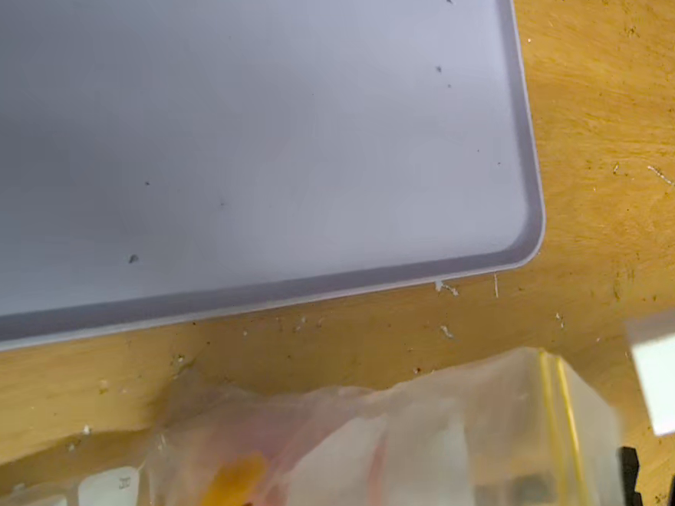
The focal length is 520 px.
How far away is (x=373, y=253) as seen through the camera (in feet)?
0.91

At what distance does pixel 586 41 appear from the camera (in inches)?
14.63

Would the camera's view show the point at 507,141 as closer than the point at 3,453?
No

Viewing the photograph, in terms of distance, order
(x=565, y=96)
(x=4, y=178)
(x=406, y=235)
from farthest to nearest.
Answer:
1. (x=565, y=96)
2. (x=406, y=235)
3. (x=4, y=178)

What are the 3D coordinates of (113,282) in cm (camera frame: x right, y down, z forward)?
(-8.0, 1.1, 23.5)

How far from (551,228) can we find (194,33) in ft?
0.75

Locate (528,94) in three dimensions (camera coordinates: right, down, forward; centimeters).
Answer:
(13.0, -10.4, 33.7)

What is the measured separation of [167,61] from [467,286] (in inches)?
7.02

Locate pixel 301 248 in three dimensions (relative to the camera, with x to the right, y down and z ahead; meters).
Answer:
(-0.014, -0.002, 0.264)

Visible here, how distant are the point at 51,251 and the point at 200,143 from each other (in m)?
0.07

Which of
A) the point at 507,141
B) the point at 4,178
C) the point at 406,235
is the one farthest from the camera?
the point at 507,141

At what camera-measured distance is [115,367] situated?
23.3 centimetres

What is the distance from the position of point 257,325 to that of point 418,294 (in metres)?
0.09

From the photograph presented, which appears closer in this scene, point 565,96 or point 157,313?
point 157,313

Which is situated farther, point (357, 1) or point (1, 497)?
point (357, 1)

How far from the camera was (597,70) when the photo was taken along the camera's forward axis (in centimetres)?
37.2

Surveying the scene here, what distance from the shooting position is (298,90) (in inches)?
10.69

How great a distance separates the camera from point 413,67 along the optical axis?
0.30 m

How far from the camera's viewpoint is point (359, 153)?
0.920ft

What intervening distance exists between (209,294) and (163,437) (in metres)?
0.06

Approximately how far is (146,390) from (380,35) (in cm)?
19.7

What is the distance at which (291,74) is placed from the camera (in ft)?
0.89

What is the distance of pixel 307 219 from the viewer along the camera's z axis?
0.874ft
